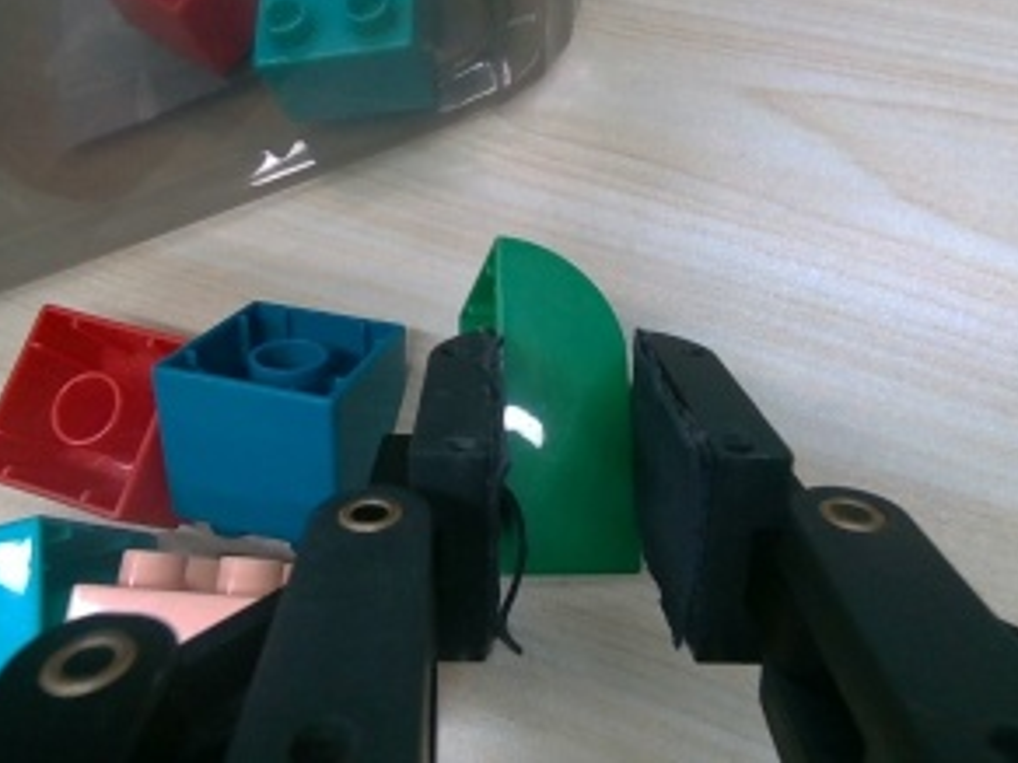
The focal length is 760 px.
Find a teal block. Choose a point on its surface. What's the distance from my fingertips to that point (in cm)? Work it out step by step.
Where the fingertips would meet: at (559, 387), depth ≈ 11.2 cm
Teal block: at (344, 57), depth ≈ 14.6 cm
Ahead = object depth - fingertip depth = 14.6 - 11.2 = 3.4 cm
Right of the fingertips ≈ -3.8 cm
Down from the fingertips ≈ -6.1 cm
Distance = √(ahead² + right² + down²) = √(3.4² + (-3.8)² + (-6.1)²) = 8.0 cm
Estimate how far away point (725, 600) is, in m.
0.08
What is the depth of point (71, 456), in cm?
13.3
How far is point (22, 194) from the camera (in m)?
0.17
